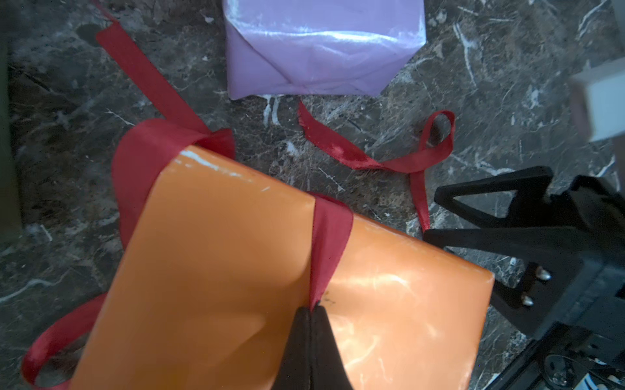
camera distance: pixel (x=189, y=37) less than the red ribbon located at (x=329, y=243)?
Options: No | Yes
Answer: No
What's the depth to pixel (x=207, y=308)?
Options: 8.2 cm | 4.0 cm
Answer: 8.2 cm
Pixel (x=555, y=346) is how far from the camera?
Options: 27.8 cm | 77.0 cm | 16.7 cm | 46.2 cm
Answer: 27.8 cm
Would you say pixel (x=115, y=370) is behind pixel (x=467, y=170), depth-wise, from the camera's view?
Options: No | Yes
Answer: No
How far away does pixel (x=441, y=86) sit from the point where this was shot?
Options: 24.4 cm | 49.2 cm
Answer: 24.4 cm
